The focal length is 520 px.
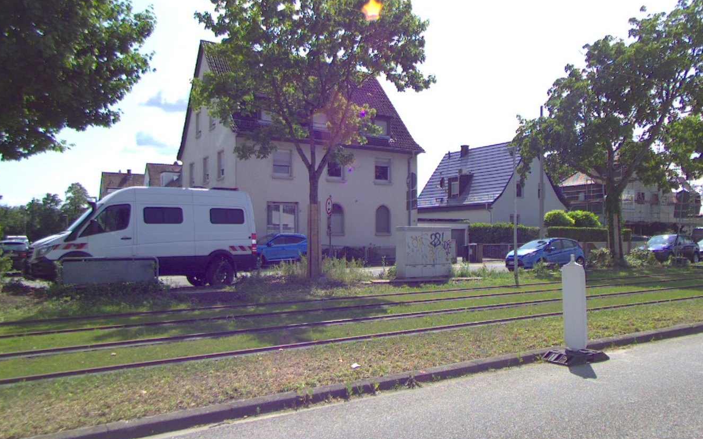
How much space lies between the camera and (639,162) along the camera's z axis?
2708 cm

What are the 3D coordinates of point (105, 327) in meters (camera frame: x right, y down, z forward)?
(-4.55, 1.91, 9.43)

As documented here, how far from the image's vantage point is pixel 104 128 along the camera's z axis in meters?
12.9

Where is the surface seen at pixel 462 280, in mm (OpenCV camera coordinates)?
(3601, 1923, 17088)

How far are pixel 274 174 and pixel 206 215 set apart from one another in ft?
45.0

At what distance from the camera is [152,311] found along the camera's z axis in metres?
11.1

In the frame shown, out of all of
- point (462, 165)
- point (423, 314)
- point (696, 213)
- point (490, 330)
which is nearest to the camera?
point (490, 330)

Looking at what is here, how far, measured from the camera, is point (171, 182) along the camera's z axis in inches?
2305

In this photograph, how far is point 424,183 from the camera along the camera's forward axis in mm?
49221

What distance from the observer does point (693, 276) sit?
60.4ft

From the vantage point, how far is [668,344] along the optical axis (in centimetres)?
767

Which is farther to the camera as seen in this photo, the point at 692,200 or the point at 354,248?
the point at 692,200

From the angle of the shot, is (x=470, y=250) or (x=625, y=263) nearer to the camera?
(x=625, y=263)

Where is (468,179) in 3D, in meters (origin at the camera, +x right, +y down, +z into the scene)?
(9.87, -3.24, 44.35)

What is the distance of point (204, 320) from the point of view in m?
10.2

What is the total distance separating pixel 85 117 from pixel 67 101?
51.9 inches

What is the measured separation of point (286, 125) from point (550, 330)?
10559mm

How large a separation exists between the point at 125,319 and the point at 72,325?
97cm

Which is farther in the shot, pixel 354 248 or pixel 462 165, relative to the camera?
pixel 462 165

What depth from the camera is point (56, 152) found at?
43.3ft

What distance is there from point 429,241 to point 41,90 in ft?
38.9

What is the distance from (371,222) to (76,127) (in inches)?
804

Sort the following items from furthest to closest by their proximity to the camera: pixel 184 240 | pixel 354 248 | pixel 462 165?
pixel 462 165 → pixel 354 248 → pixel 184 240
